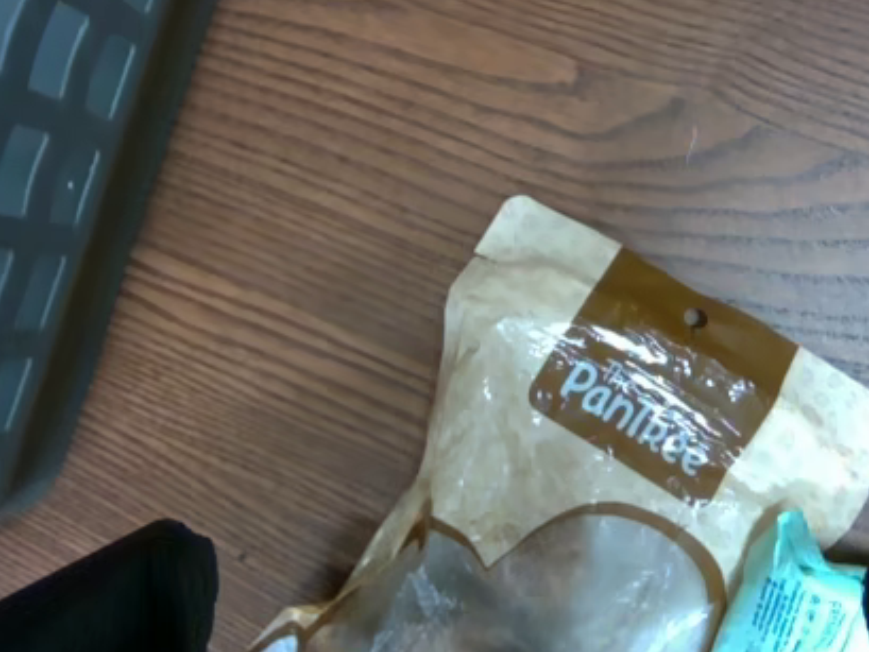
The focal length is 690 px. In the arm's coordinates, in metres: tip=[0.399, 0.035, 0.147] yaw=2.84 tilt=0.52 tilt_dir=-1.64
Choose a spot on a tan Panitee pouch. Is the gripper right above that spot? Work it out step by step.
Tan Panitee pouch: pixel (642, 423)
Where the gripper would land: (583, 440)
Gap right in the image ≈ 0.019 m
Gap up in the image ≈ 0.006 m
Image right, in the arm's axes = (cos(yaw), sin(yaw)) = (cos(2.84), sin(2.84)) = (-0.955, 0.297)
Image up, in the arm's axes = (-sin(yaw), cos(yaw)) = (-0.297, -0.955)
Move = gap right × image right + gap up × image up = 0.019 × (-0.955, 0.297) + 0.006 × (-0.297, -0.955) = (-0.020, 0.000) m
New position = tip + move = (0.399, 0.035) + (-0.020, 0.000) = (0.379, 0.035) m
Length of the move = √((-0.020)² + 0.000²) = 0.02000 m
Lined up (within 0.02 m)? 0.02000 ≥ 0.02, so no
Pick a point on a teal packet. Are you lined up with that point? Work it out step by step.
Teal packet: pixel (793, 648)
Where the gripper would land: (583, 440)
Gap right in the image ≈ 0.064 m
Gap up in the image ≈ -0.060 m
Image right, in the arm's axes = (cos(yaw), sin(yaw)) = (cos(2.84), sin(2.84)) = (-0.955, 0.297)
Image up, in the arm's axes = (-sin(yaw), cos(yaw)) = (-0.297, -0.955)
Move = gap right × image right + gap up × image up = 0.064 × (-0.955, 0.297) + (-0.060) × (-0.297, -0.955) = (-0.043, 0.076) m
New position = tip + move = (0.399, 0.035) + (-0.043, 0.076) = (0.356, 0.111) m
Length of the move = √((-0.043)² + 0.076²) = 0.087 m
Lined up (within 0.02 m)? 0.087 ≥ 0.02, so no
